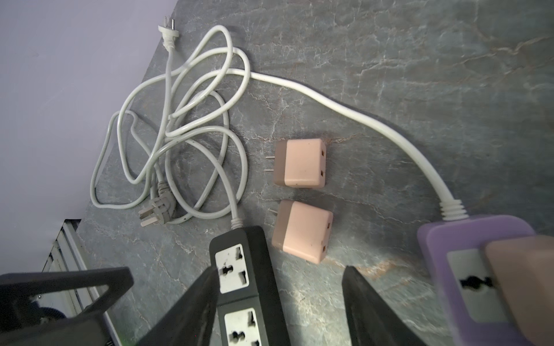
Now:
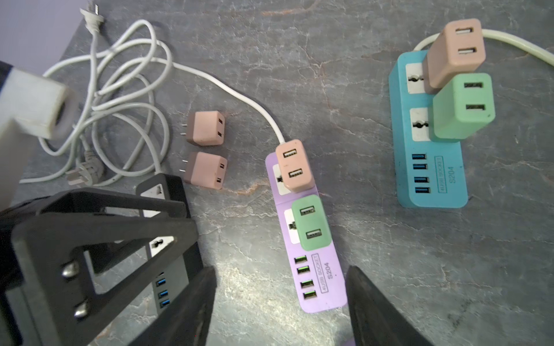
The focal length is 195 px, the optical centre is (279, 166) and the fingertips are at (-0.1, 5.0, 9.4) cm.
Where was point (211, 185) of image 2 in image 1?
[315, 259]
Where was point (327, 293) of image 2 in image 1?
out of view
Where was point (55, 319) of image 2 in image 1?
out of view
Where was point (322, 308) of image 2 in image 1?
out of view
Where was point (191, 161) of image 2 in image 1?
[283, 215]
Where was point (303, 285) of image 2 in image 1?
out of view
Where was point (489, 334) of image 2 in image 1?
out of view
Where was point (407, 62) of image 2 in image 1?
out of view
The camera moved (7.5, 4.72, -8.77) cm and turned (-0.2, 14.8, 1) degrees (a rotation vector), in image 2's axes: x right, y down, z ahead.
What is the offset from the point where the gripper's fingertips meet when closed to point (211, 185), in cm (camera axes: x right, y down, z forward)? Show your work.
In image 1: (315, 259)
Lens distortion: small
Without the rotation = (315, 259) rotated by (0.2, -14.8, -1) degrees = (266, 257)
Shift in y = 257 - 185 = 72 px
Pixels from centre = 257 - 166 = 91 px
Depth = (focal length * move down - pixels from centre * move ahead) / shift = (195 * 4.72 - 91 * (-8.77)) / 72 = (920.4 - (-798.07)) / 72 = 1718.47 / 72 = 23.9 cm
Right of the camera ≈ -8.3 cm
Down from the camera ≈ 2.1 cm
Offset = (right, down, depth) - fingertips = (-8.3, 2.1, 23.9) - (-0.1, 5.0, 9.4) = (-8.2, -2.9, 14.5) cm
Would closing now pinch that exact spot? no
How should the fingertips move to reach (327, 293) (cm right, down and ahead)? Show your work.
In image 1: out of view, so can't triangulate
Estimated depth ≈ 18.9 cm
Right of the camera ≈ 4.7 cm
Down from the camera ≈ 11.6 cm
Offset = (right, down, depth) - fingertips = (4.7, 11.6, 18.9) - (-0.1, 5.0, 9.4) = (4.8, 6.6, 9.5) cm
Would closing now pinch that exact spot? no
